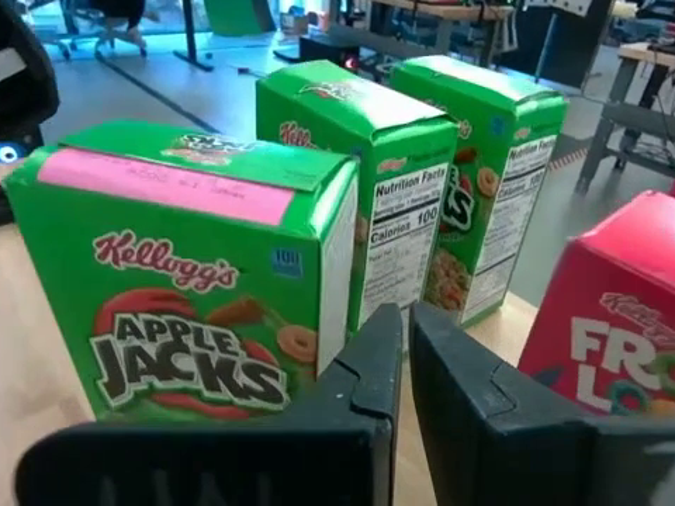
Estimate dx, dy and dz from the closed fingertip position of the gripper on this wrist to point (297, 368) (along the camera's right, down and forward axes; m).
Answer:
(-0.029, 0.011, 0.011)

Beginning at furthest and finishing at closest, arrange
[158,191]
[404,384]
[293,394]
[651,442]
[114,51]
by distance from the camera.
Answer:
[114,51] > [404,384] > [293,394] > [158,191] > [651,442]

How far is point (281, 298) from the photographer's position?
0.11 meters

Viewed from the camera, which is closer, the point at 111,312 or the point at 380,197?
the point at 111,312

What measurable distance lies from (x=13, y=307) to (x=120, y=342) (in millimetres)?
406

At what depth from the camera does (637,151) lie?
269.5cm

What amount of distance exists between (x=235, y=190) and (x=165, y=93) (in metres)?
3.84

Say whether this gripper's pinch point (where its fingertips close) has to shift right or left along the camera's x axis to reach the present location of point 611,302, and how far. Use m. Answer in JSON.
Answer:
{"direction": "right", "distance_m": 0.041}

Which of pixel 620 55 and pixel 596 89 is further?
pixel 596 89

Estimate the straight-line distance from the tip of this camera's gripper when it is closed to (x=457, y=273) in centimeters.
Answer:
11.9

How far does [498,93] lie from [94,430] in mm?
183

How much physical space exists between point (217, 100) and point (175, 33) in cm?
163.8

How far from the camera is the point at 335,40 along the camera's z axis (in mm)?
3566

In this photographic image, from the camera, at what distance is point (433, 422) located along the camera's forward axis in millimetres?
82

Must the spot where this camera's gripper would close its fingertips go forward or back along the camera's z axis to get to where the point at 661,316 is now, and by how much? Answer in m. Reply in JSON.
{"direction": "back", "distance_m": 0.021}

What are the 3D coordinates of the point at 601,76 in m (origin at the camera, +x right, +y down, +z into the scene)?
(2.374, -1.591, 3.957)

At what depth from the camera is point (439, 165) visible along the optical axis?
16.1 centimetres

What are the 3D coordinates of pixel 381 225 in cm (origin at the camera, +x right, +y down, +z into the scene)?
(1.5, -0.9, 15.8)

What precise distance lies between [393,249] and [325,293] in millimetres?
64

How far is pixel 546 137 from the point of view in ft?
0.63

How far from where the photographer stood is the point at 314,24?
4239mm

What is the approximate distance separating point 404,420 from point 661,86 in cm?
333.5

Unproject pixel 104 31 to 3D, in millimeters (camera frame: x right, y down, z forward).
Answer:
(-2076, -1984, 4246)

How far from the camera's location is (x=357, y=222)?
0.16m

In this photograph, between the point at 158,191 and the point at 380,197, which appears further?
the point at 380,197

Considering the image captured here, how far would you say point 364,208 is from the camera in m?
0.15

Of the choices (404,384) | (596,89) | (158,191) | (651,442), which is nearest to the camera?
(651,442)
